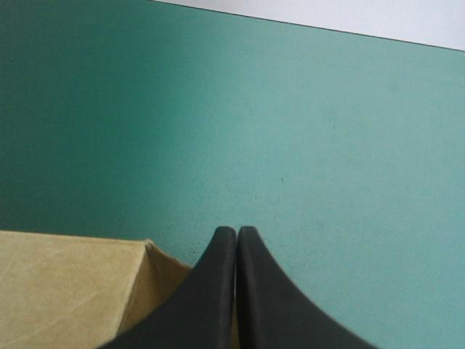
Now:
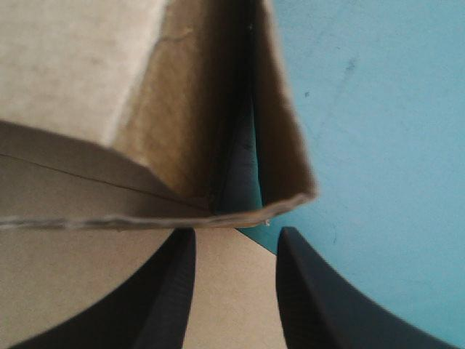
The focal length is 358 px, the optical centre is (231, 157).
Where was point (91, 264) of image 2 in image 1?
out of view
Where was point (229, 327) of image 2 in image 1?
out of view
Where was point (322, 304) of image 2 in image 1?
on the gripper
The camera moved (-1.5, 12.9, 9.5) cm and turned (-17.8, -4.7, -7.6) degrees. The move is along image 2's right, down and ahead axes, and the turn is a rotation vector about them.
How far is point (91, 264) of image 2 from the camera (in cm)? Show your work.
Match in image 1: out of view, so can't triangulate
Depth by eye ≈ 25.1 cm
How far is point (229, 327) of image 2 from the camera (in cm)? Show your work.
Match in image 1: out of view, so can't triangulate
Depth by eye ≈ 24.3 cm
